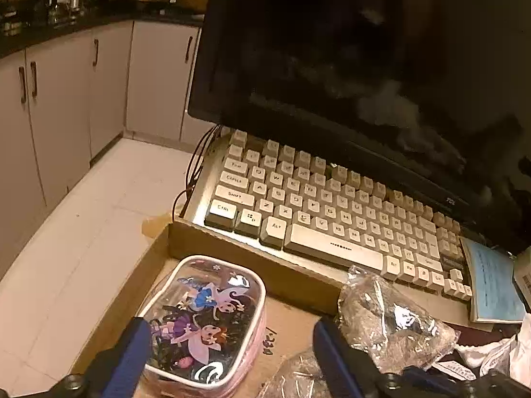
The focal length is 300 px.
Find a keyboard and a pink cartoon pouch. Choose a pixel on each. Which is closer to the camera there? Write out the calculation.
Keyboard: at (277, 196), depth ≈ 27.7 cm
Pink cartoon pouch: at (205, 318), depth ≈ 17.7 cm
Depths: 17.7 < 27.7
Answer: pink cartoon pouch
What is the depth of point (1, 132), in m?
0.641
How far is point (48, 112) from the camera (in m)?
0.836
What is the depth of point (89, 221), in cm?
112.4
